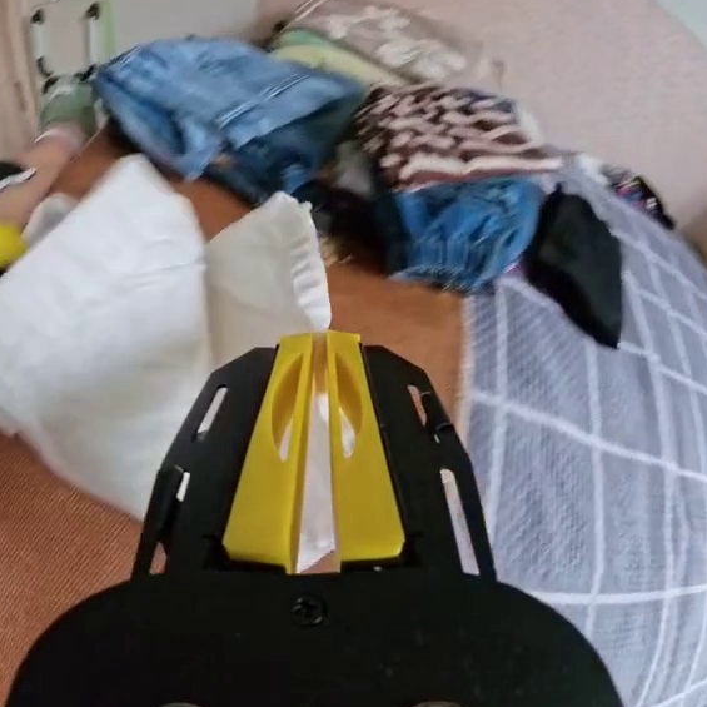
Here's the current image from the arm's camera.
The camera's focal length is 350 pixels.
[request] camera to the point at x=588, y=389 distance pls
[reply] 426 millimeters
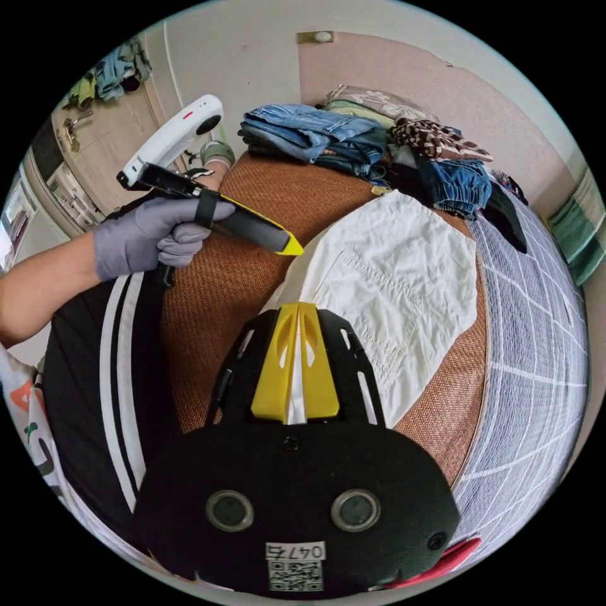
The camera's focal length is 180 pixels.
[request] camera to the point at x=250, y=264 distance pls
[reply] 260 millimeters
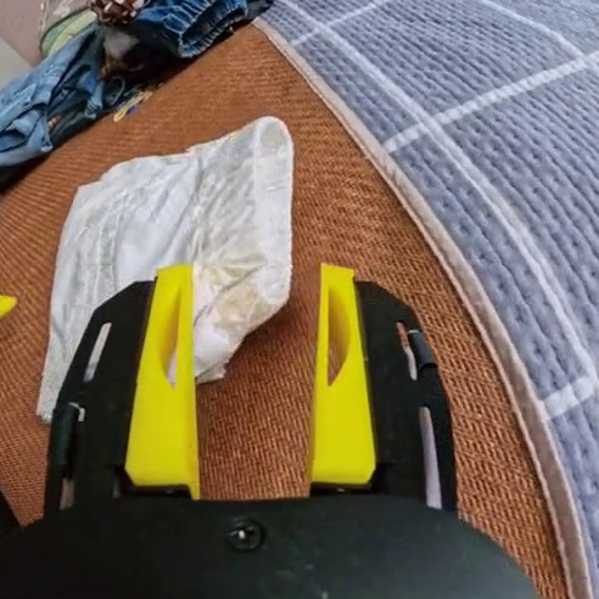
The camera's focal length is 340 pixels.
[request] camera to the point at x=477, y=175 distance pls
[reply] 197 millimeters
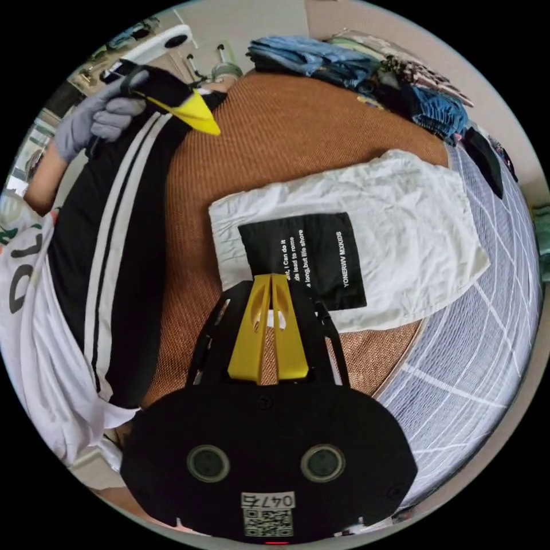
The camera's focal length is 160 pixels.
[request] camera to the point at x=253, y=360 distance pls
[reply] 63 millimeters
